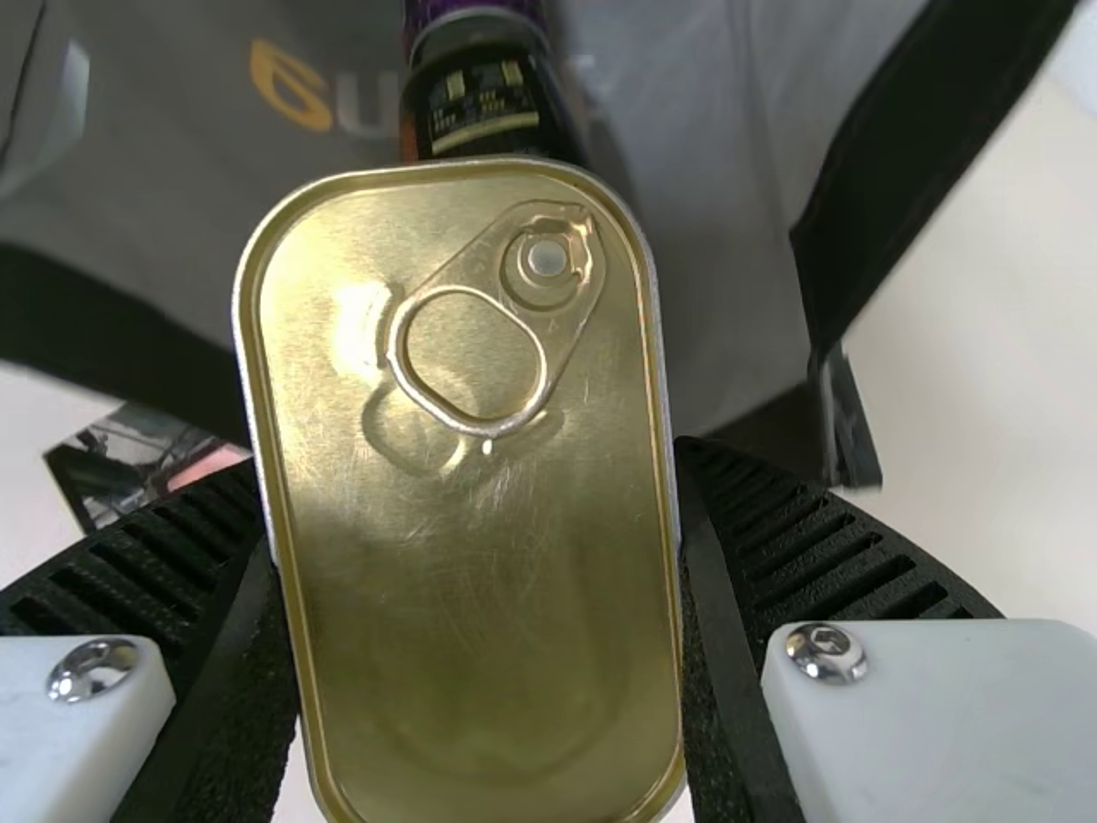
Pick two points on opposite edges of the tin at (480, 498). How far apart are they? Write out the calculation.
Physical size: about 5.3 cm
Endpoints: (268, 522), (671, 478)
Size in the image = sqrt((671 - 268)^2 + (522 - 478)^2) = 405 px
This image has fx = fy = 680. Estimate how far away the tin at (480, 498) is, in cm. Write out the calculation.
Depth = focal length * physical size / size in the image = 680 * 5.3 / 405 = 8.9 cm
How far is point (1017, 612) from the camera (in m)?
0.239
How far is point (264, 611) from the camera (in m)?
0.080
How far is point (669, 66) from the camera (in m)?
0.294
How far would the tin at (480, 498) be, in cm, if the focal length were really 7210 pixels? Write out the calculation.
Depth = focal length * physical size / size in the image = 7210 * 5.3 / 405 = 94.4 cm
